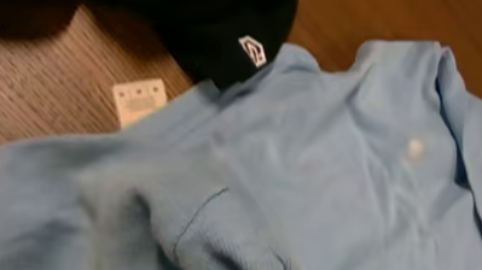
If the blue cloth near (352, 181) were pushed directly away from the centre of the photo, which way would it move in the image, right or left?
[A] left
[B] right
Answer: B
Suppose a robot drags the blue cloth near (352, 181) a little to the left. Relative to the image, is that away from the centre or toward the centre?
[A] toward the centre
[B] away from the centre
Answer: A
